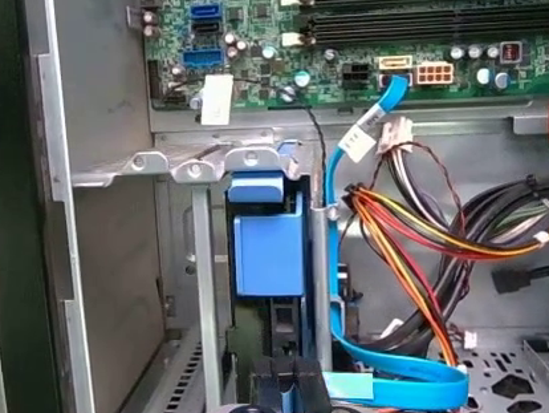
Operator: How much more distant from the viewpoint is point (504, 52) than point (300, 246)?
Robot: 4.3 in
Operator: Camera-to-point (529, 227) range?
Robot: 10.4 in
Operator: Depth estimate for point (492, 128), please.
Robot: 11.8 in
